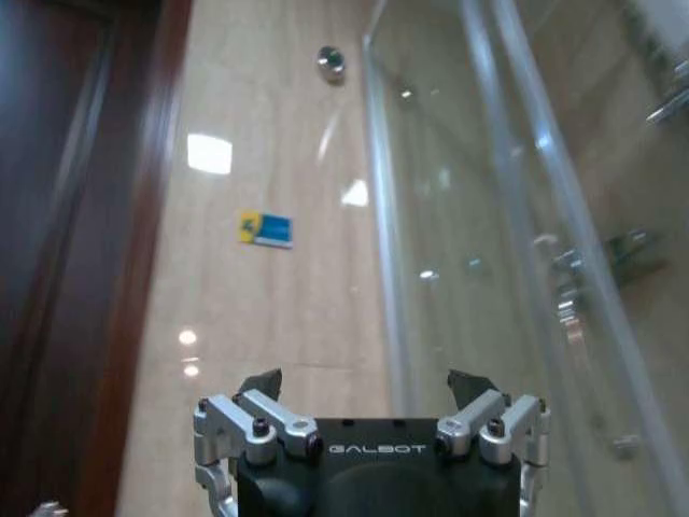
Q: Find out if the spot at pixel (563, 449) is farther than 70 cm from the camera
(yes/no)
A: no
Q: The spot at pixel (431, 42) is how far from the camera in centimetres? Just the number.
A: 87.6
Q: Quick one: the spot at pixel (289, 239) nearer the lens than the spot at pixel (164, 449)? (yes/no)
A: no
